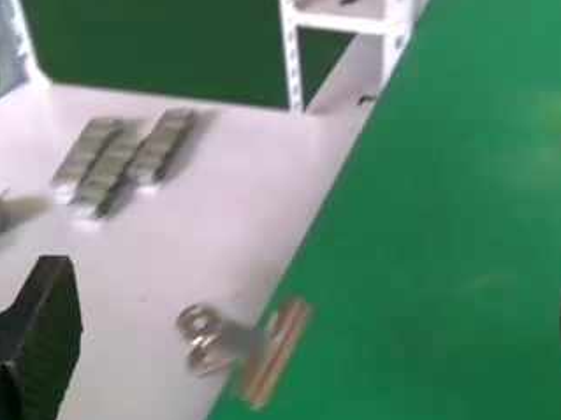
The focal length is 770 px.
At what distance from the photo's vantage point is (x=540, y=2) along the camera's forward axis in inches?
26.88

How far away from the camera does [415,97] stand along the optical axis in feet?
1.917

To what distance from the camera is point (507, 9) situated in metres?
0.676

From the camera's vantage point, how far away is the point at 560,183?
49.9 centimetres

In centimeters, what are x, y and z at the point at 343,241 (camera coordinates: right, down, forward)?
(3.9, 2.0, 47.3)

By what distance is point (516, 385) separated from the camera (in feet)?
1.264

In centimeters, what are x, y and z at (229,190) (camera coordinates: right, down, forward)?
(-4.6, -1.7, 68.9)

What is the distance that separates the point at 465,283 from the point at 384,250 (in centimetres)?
5.3

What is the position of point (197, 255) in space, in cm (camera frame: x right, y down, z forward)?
(-6.8, 3.8, 62.7)

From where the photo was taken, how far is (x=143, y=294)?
59.8cm

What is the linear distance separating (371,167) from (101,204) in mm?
264

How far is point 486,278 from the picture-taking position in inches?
17.37

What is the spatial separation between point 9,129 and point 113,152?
0.449ft

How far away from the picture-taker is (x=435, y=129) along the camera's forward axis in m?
0.552

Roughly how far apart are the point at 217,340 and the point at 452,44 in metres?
0.311

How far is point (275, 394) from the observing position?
39.2 centimetres
